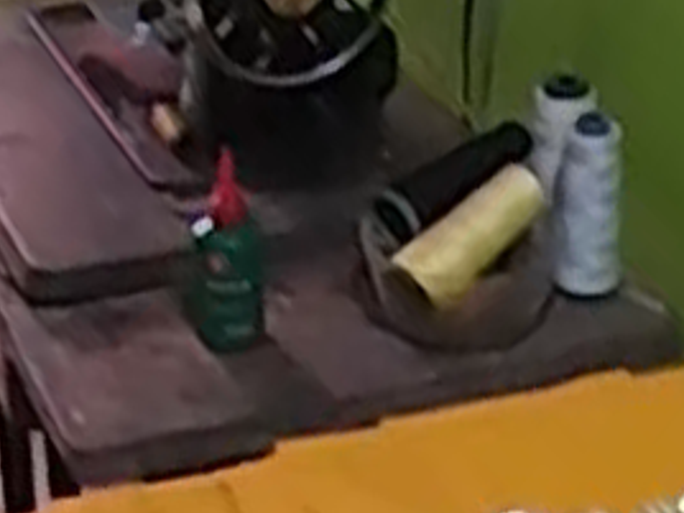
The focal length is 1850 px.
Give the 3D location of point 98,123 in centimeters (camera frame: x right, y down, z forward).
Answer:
(-18.1, -9.9, 137.6)

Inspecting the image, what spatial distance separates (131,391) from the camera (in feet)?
3.627

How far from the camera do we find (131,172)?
1314 millimetres

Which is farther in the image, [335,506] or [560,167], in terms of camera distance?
[560,167]

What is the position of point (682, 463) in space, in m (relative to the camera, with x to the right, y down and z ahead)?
(0.184, 0.112, 1.008)

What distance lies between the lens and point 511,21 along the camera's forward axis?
4.600ft

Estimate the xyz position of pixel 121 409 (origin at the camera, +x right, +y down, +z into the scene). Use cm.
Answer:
(-13.2, 9.1, 110.4)

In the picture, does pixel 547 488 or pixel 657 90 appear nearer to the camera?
pixel 547 488

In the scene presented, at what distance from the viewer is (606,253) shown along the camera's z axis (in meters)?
1.181

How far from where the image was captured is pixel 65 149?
133.1cm

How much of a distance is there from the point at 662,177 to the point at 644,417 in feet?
0.914

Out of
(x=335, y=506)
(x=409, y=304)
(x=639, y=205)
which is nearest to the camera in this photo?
(x=335, y=506)

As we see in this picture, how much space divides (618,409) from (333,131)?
1.051ft

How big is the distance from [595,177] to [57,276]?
34.5 centimetres

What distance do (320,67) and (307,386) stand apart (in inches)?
9.28

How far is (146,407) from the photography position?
1098 mm

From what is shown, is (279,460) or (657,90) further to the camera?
(657,90)

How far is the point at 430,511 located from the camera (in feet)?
3.136

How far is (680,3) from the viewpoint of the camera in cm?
121.6

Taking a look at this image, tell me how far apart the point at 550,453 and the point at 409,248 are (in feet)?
0.612

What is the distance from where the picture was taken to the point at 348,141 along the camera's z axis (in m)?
1.252

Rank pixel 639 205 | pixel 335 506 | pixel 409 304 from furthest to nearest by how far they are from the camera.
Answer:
1. pixel 639 205
2. pixel 409 304
3. pixel 335 506

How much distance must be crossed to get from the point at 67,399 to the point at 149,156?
0.266 metres
